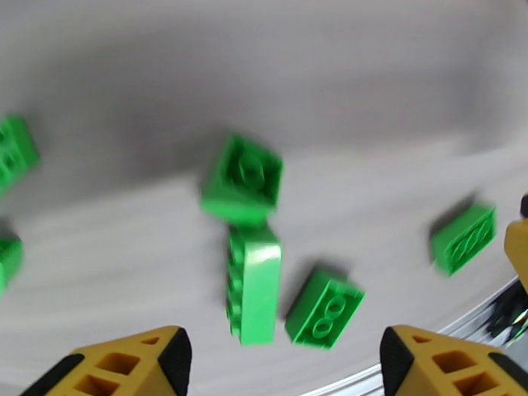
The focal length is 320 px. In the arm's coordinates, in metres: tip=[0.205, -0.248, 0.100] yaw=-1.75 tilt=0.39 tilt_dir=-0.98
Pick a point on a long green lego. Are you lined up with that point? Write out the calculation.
Long green lego: at (254, 249)
Where the gripper would land: (240, 272)
Error right in the picture ≈ 0.006 m
Error up in the picture ≈ 0.011 m
Picture right, in the arm's axes = (cos(yaw), sin(yaw)) = (cos(-1.75), sin(-1.75)) = (-0.178, -0.984)
Picture up, in the arm's axes = (-sin(yaw), cos(yaw)) = (0.984, -0.178)
Move = error right * picture right + error up * picture up = 0.006 * (-0.178, -0.984) + 0.011 * (0.984, -0.178) = (0.010, -0.008) m
Goal = tip + move = (0.205, -0.248) + (0.010, -0.008) = (0.215, -0.256) m
Distance to move = sqrt(0.010^2 + (-0.008)^2) = 0.013 m
Lined up (within 0.02 m)? 0.013 < 0.02, so yes
